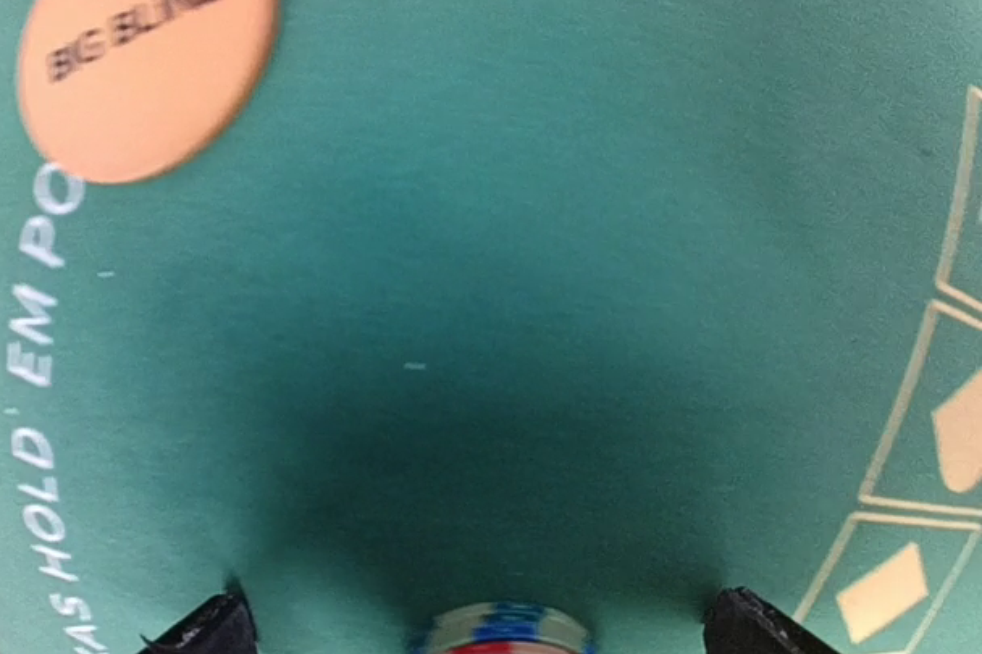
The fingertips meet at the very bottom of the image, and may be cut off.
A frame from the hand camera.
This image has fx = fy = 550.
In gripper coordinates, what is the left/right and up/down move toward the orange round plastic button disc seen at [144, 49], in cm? left 5.2, then up 10.2
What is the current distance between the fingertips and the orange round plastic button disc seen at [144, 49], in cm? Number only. 11.5
